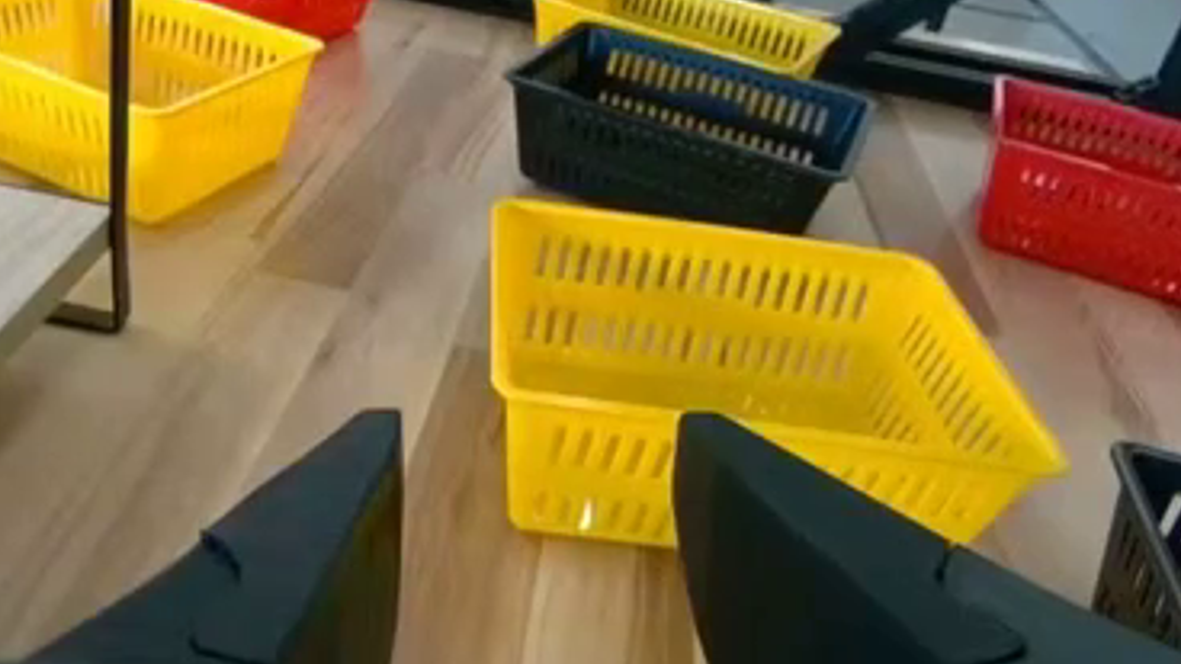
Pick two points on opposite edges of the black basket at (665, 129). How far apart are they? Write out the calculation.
Real size ≈ 14.3 cm
Opposite edges: (517, 91), (842, 179)
Size in pixels = √((842 - 517)² + (179 - 91)²) = 337 px
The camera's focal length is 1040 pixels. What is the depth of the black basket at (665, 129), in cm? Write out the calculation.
Depth = focal length · real size / size in pixels = 1040 · 14.3 / 337 = 44.1 cm
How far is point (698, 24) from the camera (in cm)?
61.9
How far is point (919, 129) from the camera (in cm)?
63.6
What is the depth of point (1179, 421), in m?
0.395
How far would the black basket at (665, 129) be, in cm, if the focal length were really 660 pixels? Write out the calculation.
Depth = focal length · real size / size in pixels = 660 · 14.3 / 337 = 28.0 cm
